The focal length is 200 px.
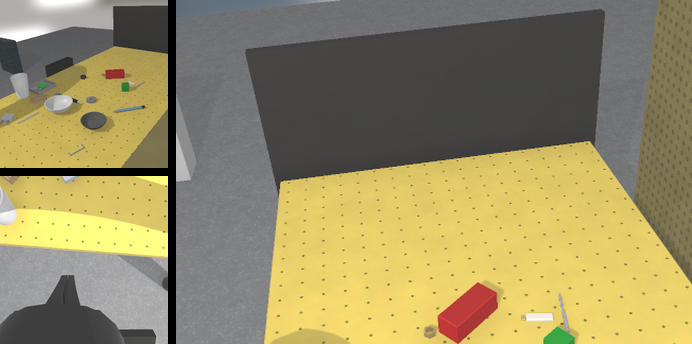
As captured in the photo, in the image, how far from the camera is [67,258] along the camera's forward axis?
4.043 ft

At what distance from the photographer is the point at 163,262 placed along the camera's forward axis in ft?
3.96

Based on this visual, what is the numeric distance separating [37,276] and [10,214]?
0.85 m

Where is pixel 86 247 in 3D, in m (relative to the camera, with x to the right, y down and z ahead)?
(0.005, -0.028, 0.434)

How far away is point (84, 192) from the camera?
448 millimetres

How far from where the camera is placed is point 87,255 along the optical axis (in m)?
1.23

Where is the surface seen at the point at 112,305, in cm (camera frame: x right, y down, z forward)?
(17.0, 26.7, 119.2)

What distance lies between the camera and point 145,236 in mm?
432

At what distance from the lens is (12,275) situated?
1.23 m

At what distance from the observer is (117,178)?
0.45m

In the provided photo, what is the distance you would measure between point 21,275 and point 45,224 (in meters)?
0.86

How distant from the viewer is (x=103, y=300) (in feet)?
3.93

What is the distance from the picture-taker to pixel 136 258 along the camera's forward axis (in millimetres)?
1217

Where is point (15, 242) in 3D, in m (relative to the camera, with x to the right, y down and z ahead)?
(-0.149, -0.037, 0.441)
